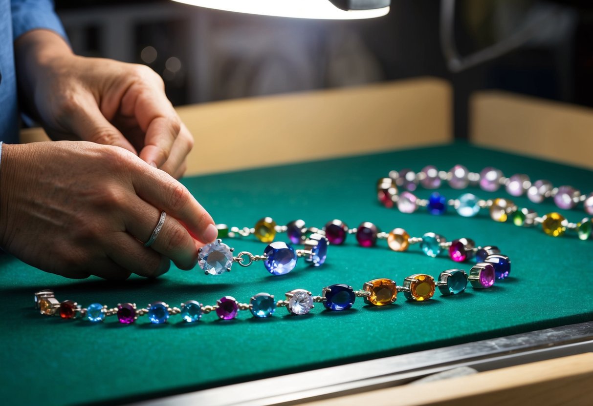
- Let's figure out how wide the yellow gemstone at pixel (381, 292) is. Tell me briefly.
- The physical width of the yellow gemstone at pixel (381, 292) comes out to 19 millimetres.
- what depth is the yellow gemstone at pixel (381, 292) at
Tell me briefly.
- In camera coordinates, the yellow gemstone at pixel (381, 292) has a depth of 664 millimetres.
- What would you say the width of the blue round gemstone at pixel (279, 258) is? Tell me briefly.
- The blue round gemstone at pixel (279, 258) has a width of 21 millimetres.
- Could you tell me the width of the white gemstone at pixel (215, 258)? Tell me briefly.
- The white gemstone at pixel (215, 258) is approximately 22 millimetres in width.
